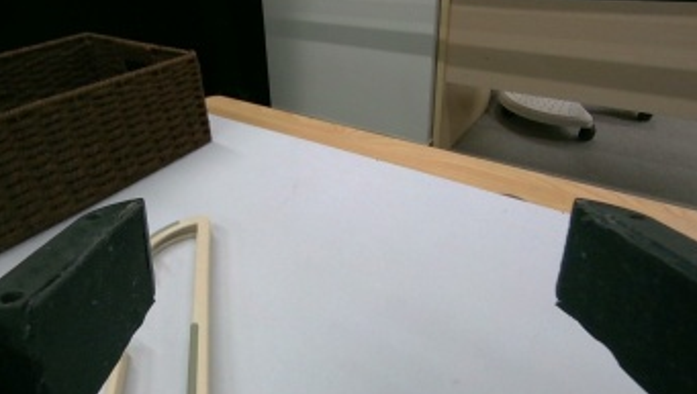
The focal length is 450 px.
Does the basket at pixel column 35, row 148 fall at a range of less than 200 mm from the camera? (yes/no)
no
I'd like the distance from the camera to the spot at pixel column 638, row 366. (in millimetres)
81 mm
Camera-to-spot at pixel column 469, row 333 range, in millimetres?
315 mm
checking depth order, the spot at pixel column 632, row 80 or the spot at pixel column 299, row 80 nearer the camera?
the spot at pixel column 632, row 80
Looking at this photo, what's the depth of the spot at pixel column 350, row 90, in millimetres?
1715 mm
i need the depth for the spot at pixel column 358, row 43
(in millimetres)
1596 mm
